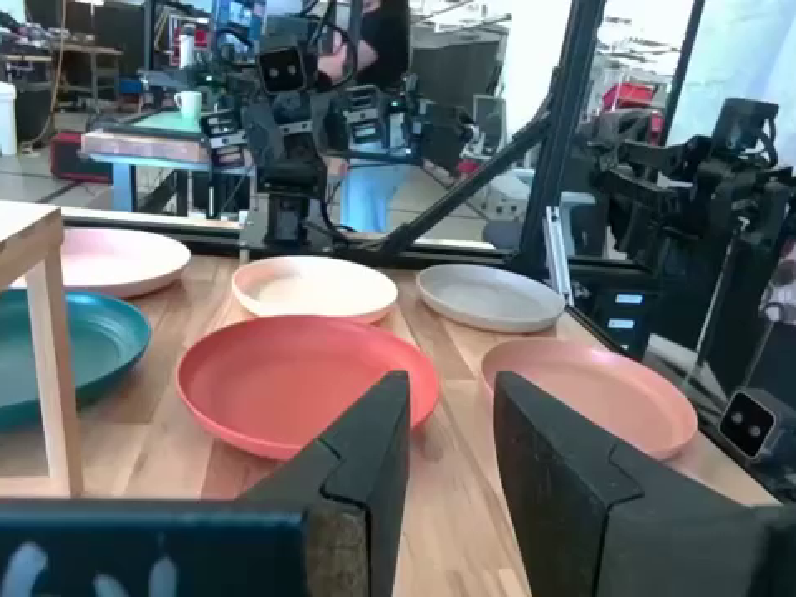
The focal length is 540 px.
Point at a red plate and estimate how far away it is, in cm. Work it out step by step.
Position in the image: (276, 373)
Opposite edges: (190, 409), (418, 351)
Size in pixels = sqrt((418 - 190)**2 + (409 - 351)**2) = 235 px
True size ~ 19.0 cm
Depth = focal length * true size / size in pixels = 540 * 19.0 / 235 = 43.7 cm
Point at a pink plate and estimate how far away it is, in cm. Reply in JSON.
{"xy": [592, 378], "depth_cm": 53.2}
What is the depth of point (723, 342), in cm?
267.3
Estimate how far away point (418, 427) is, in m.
0.39
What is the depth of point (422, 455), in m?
0.39
